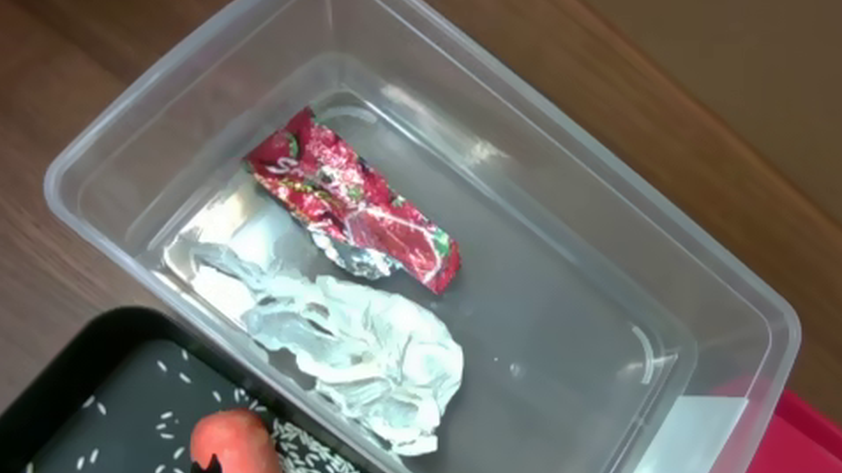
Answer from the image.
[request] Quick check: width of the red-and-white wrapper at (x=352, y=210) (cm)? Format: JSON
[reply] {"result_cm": 5.0}
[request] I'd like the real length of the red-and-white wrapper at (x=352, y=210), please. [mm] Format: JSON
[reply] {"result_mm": 137}
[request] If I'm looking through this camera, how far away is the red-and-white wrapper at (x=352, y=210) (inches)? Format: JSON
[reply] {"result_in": 13.5}
